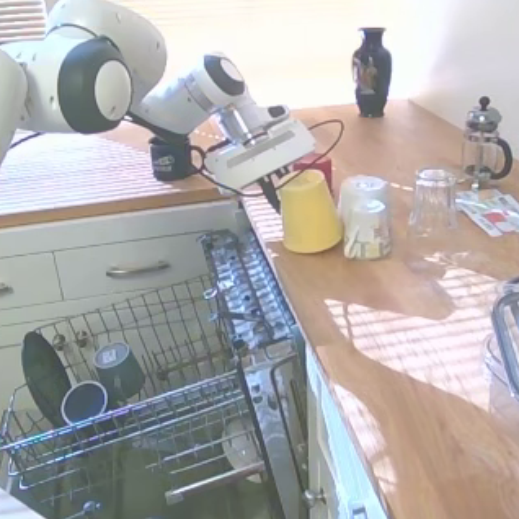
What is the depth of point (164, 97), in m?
1.103
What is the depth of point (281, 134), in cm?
117.8
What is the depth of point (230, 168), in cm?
114.9
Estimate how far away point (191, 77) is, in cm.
107.7
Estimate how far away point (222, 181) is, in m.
1.141
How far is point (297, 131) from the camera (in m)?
1.179
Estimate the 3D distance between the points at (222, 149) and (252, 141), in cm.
5.9
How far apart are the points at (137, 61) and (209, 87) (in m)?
0.214
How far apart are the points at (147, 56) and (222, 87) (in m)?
0.213
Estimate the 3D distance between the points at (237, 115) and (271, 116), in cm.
6.4
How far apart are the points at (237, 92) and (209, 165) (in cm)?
14.4
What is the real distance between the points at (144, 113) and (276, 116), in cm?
25.1
